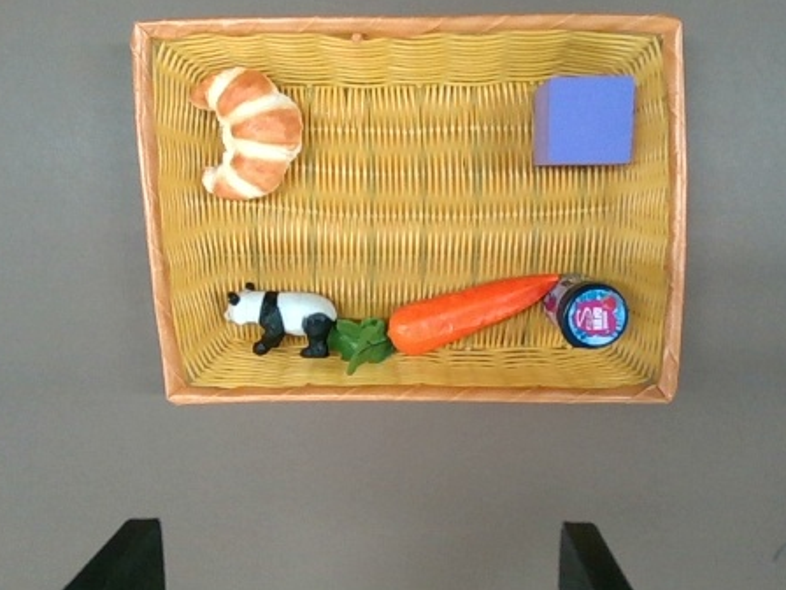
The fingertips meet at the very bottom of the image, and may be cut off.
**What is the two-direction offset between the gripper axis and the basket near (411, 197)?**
right: 0.016 m; up: 0.116 m

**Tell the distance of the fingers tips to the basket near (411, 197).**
0.421 m

